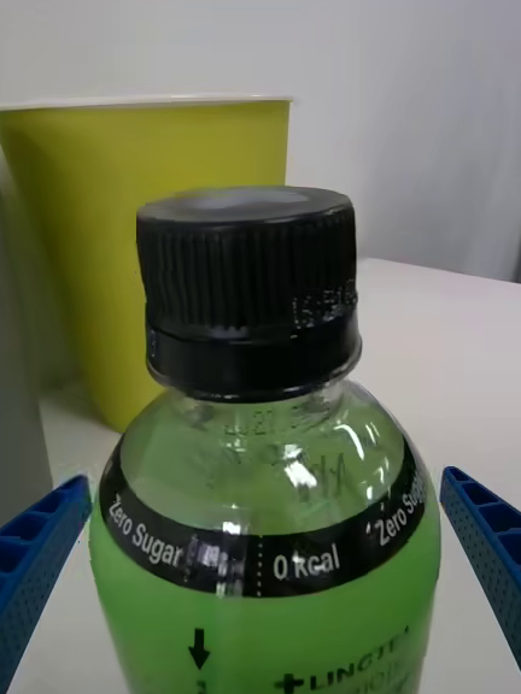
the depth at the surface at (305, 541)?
It's 6.2 centimeters away.

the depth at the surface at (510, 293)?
It's 63.7 centimeters away.

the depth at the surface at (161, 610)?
It's 6.4 centimeters away.

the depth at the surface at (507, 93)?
It's 95.0 centimeters away.

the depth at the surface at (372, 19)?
It's 61.1 centimeters away.

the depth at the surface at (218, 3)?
It's 45.7 centimeters away.

